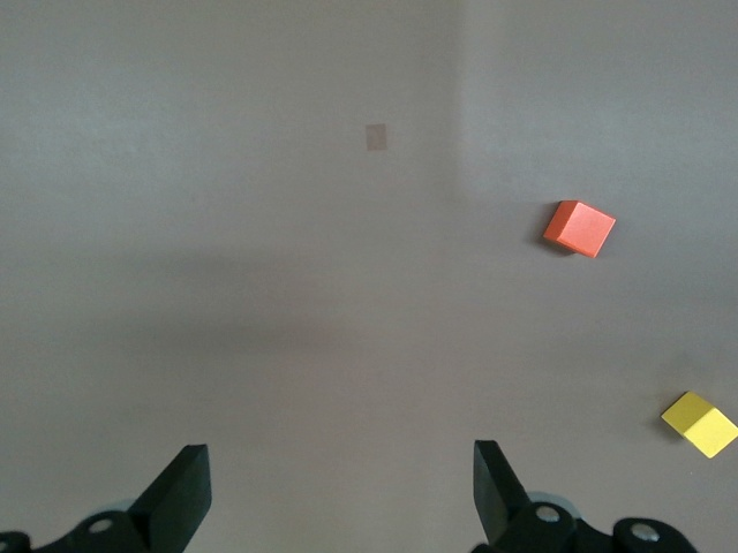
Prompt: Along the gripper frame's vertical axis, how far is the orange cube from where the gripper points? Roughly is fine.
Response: Up: 93mm

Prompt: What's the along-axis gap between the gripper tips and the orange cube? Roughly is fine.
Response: 342mm

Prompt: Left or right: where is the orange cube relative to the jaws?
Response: Right

